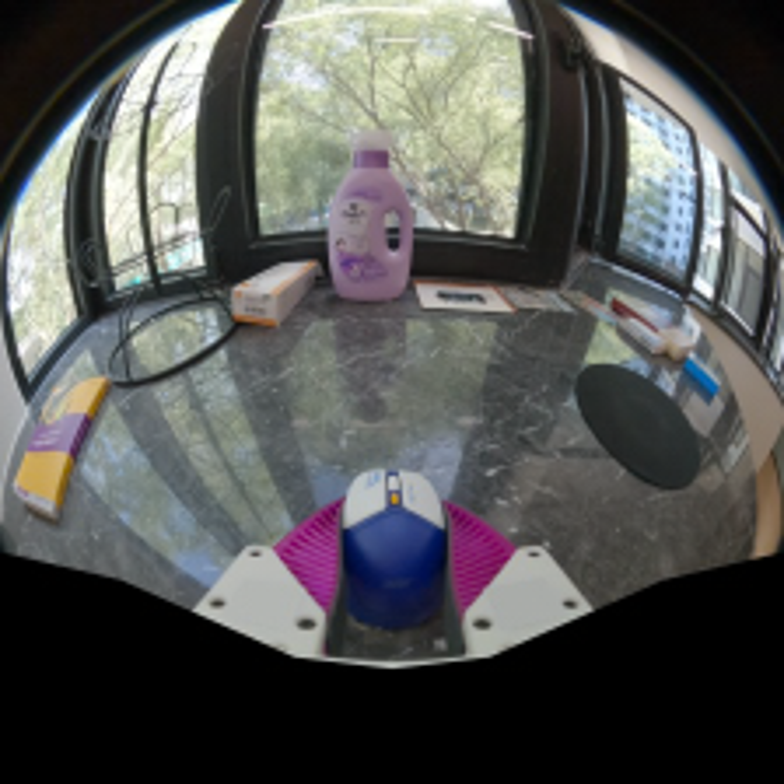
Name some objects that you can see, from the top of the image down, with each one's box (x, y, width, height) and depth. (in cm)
1. purple detergent bottle: [329, 130, 84, 171]; 42.7 cm
2. white and orange box: [231, 259, 91, 67]; 37.5 cm
3. white card: [413, 280, 101, 32]; 48.8 cm

